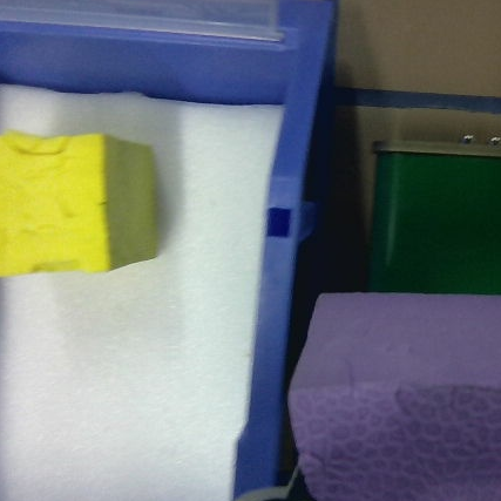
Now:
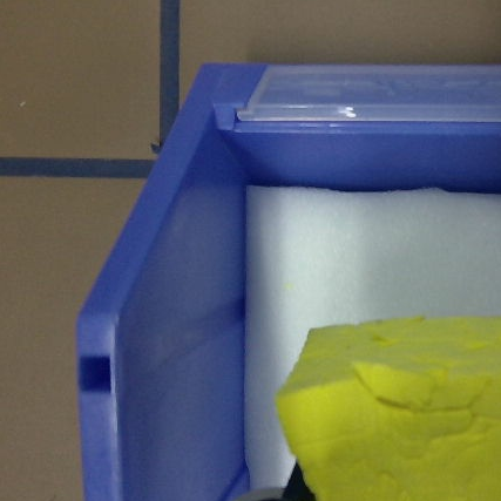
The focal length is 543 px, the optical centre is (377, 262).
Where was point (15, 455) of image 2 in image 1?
out of view
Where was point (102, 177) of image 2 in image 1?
out of view
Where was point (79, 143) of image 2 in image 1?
out of view
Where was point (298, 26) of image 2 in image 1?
out of view
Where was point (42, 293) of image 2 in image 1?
out of view
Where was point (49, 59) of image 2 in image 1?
out of view
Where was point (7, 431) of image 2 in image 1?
out of view
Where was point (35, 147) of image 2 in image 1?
out of view
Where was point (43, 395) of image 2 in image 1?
out of view
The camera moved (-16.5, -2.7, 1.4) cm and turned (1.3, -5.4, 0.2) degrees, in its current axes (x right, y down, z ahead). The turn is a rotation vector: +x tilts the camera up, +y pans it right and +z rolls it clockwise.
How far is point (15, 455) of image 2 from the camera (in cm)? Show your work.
Match in image 1: out of view, so can't triangulate
Depth by eye ≈ 32.2 cm
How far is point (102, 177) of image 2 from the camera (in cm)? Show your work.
Match in image 1: out of view, so can't triangulate
Depth by eye ≈ 30.2 cm
